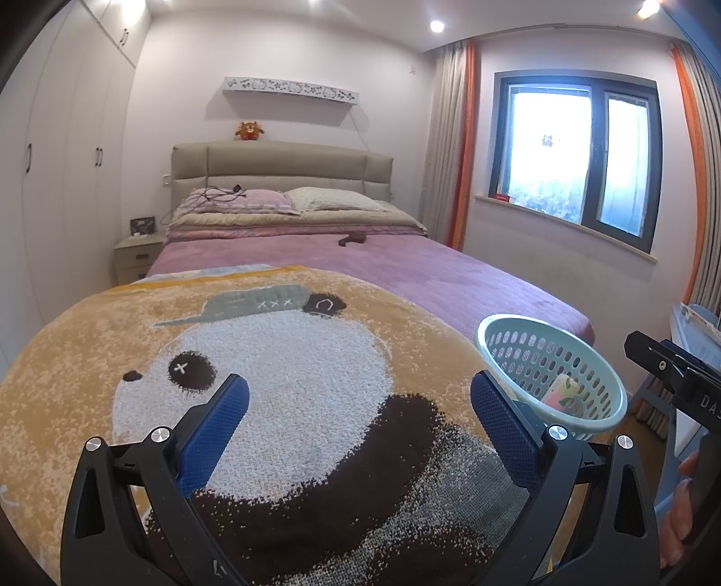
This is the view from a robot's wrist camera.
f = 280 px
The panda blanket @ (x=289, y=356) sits 9.8 in from the camera.
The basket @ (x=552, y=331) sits 16.0 in from the camera.
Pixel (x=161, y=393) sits 6.8 in from the camera.
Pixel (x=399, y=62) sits 79.1 in from the camera.
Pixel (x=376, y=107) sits 84.7 in from the camera.
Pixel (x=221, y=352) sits 9.3 in from the camera.
